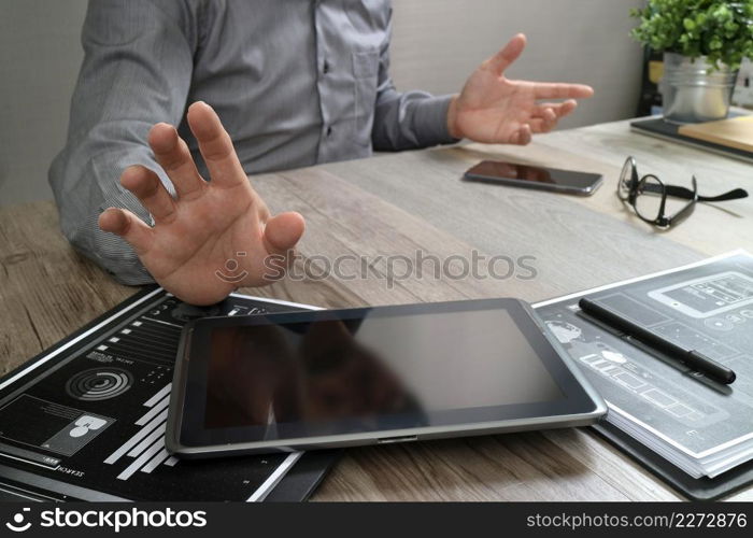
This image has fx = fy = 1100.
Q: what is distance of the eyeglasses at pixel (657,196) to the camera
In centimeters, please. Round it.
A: I'd say 102 centimeters.
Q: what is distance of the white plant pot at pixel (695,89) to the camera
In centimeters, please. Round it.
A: I'd say 125 centimeters.
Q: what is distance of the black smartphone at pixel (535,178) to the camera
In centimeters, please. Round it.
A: I'd say 106 centimeters.
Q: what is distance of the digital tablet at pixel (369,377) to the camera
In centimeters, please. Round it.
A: I'd say 71 centimeters.
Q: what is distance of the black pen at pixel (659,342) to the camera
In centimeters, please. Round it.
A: I'd say 76 centimeters.
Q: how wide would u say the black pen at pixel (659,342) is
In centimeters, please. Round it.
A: It measures about 1 centimeter.
